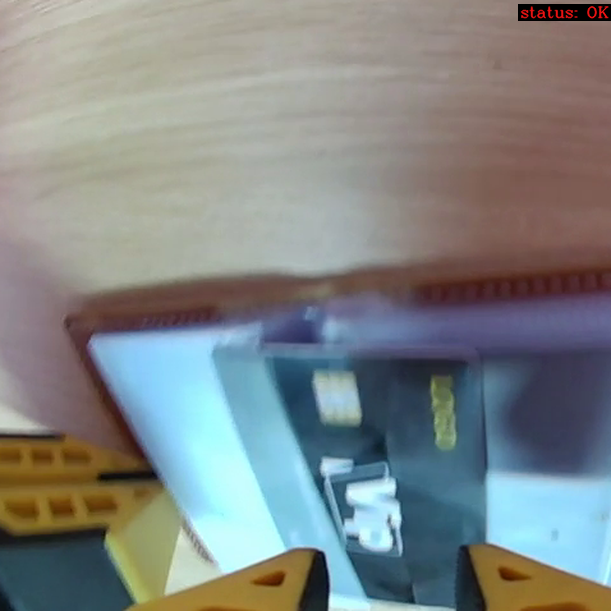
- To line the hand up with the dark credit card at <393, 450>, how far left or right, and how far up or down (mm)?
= left 0, up 9
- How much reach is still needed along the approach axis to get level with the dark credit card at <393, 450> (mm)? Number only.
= 24
